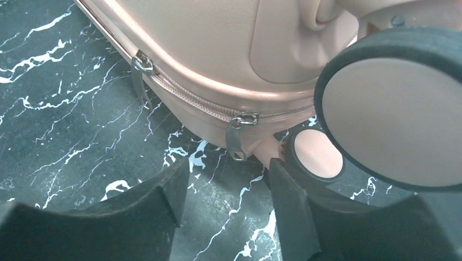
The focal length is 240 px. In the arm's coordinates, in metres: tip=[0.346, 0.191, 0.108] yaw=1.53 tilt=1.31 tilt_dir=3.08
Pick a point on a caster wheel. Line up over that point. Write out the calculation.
Caster wheel: pixel (313, 157)
Where the gripper would land: (221, 191)
Error right in the image: about 0.074 m
Error up in the image: about 0.018 m
Image right, in the arm's axes = (cos(yaw), sin(yaw)) = (cos(1.53), sin(1.53)) = (0.041, 0.999)
Image up, in the arm's axes = (-sin(yaw), cos(yaw)) = (-0.999, 0.041)
Move = error right * image right + error up * image up = 0.074 * (0.041, 0.999) + 0.018 * (-0.999, 0.041) = (-0.015, 0.075) m
Target = tip + move = (0.346, 0.191) + (-0.015, 0.075) = (0.331, 0.266) m
Length of the move = sqrt((-0.015)^2 + 0.075^2) = 0.076 m
Lined up already (within 0.02 m)? 0.076 >= 0.02, so no
